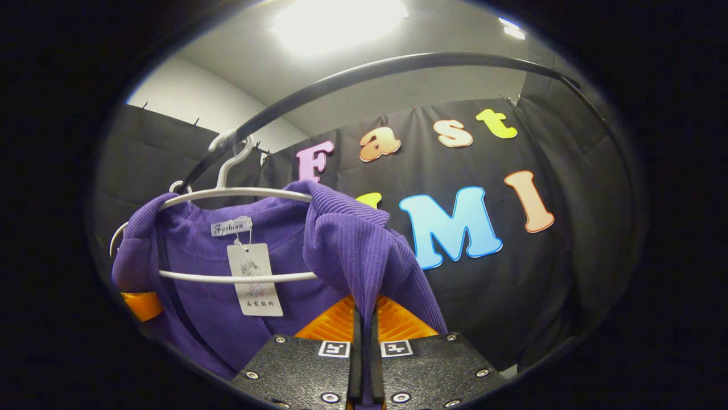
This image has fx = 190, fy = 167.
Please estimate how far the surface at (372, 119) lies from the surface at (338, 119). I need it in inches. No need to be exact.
65 in
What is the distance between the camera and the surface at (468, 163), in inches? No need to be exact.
27 in
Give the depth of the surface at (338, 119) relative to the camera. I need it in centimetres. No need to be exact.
233 cm
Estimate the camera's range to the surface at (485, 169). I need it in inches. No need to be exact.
25 in
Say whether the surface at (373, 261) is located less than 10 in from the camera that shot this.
yep
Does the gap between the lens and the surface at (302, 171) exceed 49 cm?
yep
